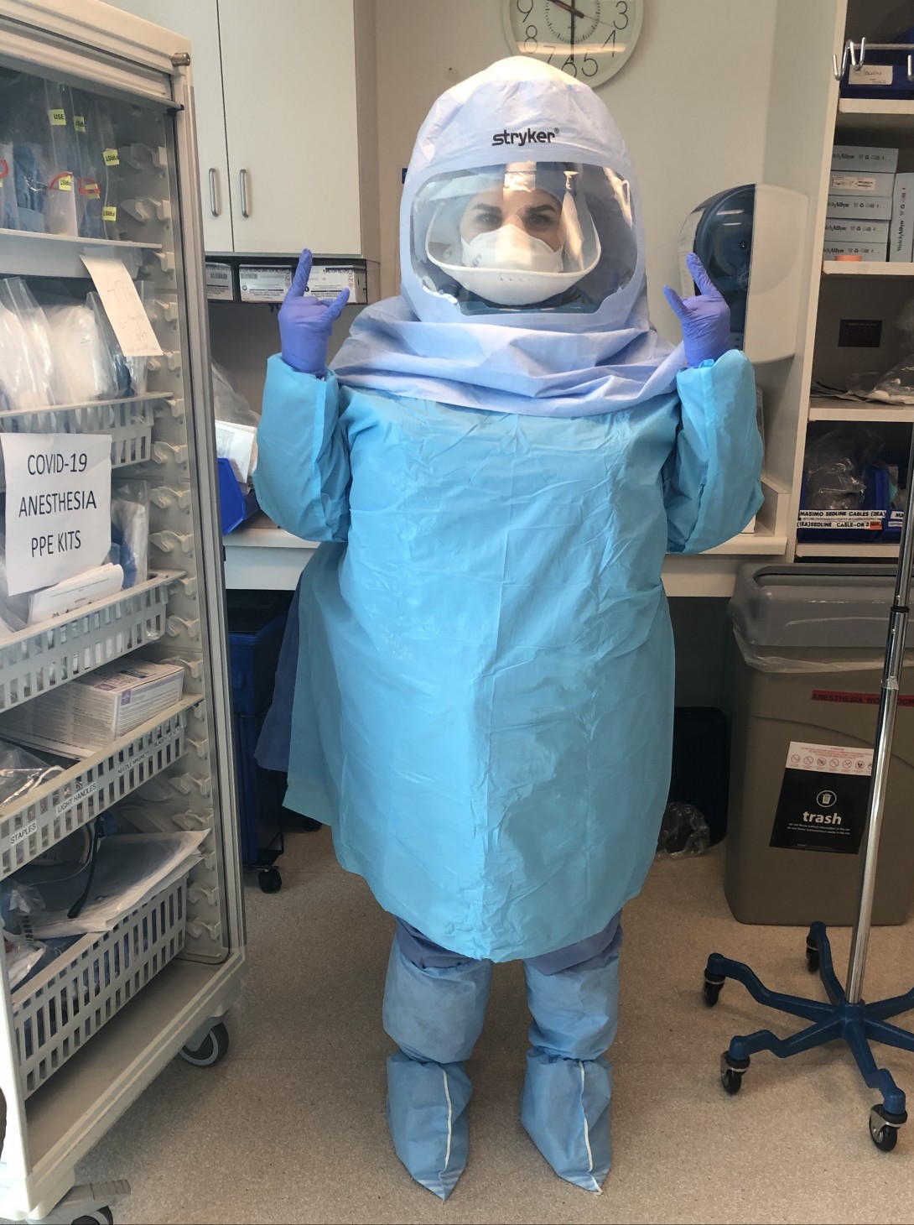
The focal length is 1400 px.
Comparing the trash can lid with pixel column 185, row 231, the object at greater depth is the trash can lid.
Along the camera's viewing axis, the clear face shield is 6 feet out.
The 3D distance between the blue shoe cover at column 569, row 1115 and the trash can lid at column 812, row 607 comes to 3 feet.
